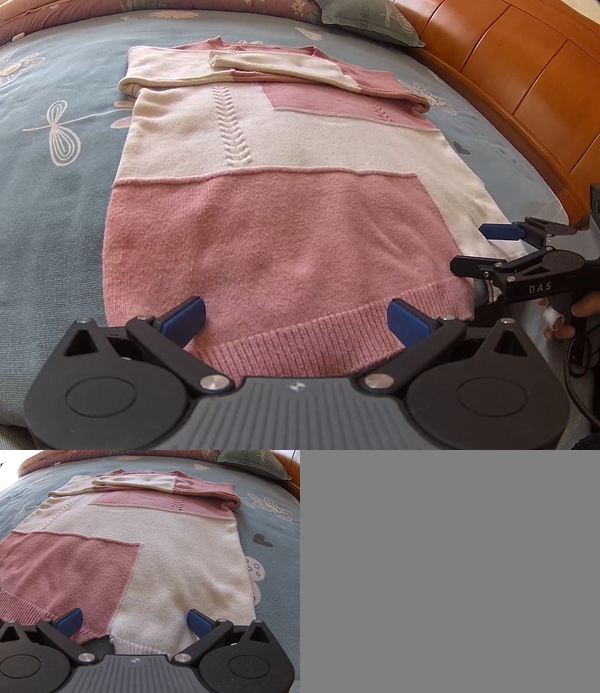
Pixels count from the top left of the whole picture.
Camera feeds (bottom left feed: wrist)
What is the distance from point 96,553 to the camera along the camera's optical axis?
0.660 ft

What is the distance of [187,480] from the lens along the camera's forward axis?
1.238ft

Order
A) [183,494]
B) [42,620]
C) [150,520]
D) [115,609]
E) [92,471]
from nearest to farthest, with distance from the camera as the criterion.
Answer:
[42,620], [115,609], [150,520], [183,494], [92,471]

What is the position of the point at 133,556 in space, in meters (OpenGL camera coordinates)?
(-0.020, 0.018, -0.200)

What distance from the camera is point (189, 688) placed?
0.042m

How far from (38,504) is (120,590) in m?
0.393

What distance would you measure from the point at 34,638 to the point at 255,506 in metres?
0.484

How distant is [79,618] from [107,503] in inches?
9.63

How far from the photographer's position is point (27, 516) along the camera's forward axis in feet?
0.943

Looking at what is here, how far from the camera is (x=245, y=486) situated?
1.529 feet

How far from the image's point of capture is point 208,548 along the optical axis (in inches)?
8.43

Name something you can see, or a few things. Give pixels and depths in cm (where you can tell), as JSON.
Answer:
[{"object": "bed", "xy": [277, 527]}, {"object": "pillow", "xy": [250, 459], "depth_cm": 57.2}]

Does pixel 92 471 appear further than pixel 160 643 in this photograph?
Yes

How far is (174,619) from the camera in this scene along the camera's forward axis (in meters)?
0.148

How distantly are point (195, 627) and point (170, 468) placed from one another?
1.989 ft

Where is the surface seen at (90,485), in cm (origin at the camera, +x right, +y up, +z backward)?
(-16.4, 24.9, -39.9)

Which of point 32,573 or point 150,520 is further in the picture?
point 150,520

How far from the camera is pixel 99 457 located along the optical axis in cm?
84.9
